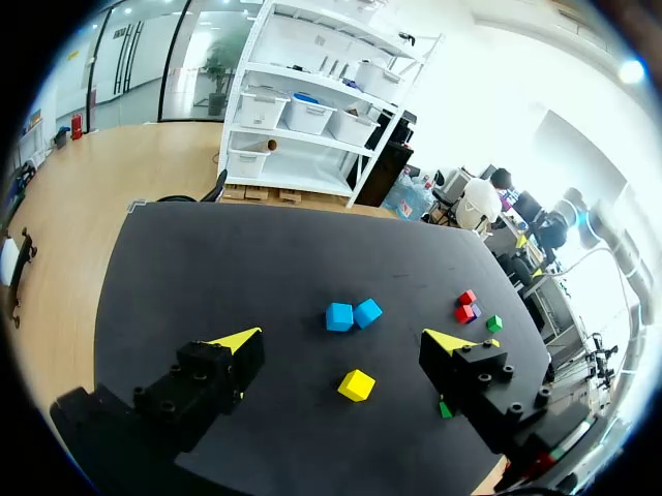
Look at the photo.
Determine if the small green cube at 494,324 sits right or left of the yellow cube at 357,384 in the picture.
a) right
b) left
Answer: a)
To end up at the blue cube at 338,312, should the small green cube at 494,324 be nudged left or right?
a) left
b) right
Answer: a)
depth check: moving the small green cube at 494,324 to the blue cube at 338,312, does it go closer to the camera or farther from it?
a) farther
b) closer
Answer: b)
If the gripper picked up the yellow cube at 357,384, would it bring it closer to the camera or farther from the camera to place it at the red cube at 462,314?
a) closer
b) farther
Answer: b)
To reach the blue cube at 338,312, does the red cube at 462,314 need to go left or right, judging by the image?
a) left
b) right
Answer: a)
